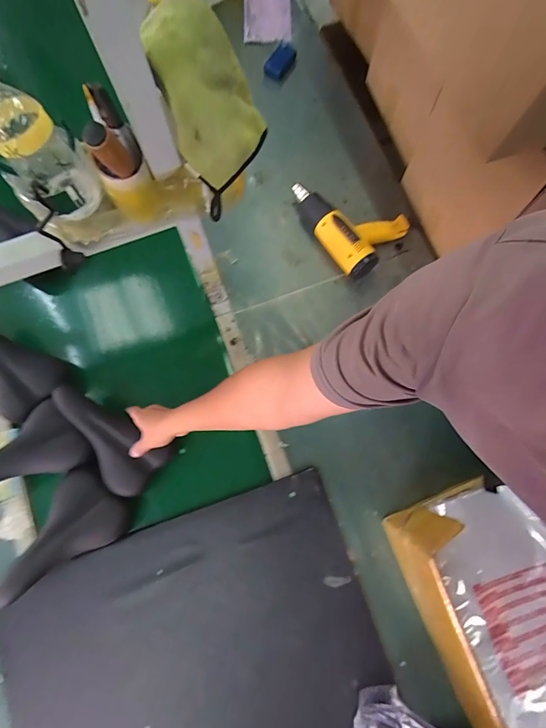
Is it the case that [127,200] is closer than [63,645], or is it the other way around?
[127,200]

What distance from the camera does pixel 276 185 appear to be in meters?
0.88

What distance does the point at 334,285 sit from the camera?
83.5 cm

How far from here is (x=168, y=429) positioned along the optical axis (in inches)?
24.66

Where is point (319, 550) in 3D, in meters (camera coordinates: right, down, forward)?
(0.094, 0.376, 0.713)

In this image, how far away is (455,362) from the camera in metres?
0.25

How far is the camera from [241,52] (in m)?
1.09

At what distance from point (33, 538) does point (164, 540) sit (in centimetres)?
26.8

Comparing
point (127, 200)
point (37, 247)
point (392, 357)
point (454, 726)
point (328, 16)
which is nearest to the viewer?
point (392, 357)

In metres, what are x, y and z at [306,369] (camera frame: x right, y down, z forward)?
(0.039, 0.007, 0.417)

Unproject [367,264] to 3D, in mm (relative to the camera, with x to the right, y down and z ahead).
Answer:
(205, -213, 784)

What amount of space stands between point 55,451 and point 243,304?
497 mm

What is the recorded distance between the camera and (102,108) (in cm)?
44.5

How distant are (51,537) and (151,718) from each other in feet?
1.25

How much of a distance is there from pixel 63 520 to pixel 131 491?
5.18 inches

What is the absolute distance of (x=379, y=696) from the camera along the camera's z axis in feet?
2.09

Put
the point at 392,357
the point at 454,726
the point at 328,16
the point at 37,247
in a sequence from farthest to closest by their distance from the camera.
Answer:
the point at 328,16
the point at 454,726
the point at 37,247
the point at 392,357

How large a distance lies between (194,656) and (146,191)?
2.655 ft

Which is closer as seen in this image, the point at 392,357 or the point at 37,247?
the point at 392,357

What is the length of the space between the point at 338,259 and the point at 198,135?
460mm

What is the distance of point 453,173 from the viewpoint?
0.71 m

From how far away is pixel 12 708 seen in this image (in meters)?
0.65

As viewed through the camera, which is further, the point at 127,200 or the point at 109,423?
the point at 109,423
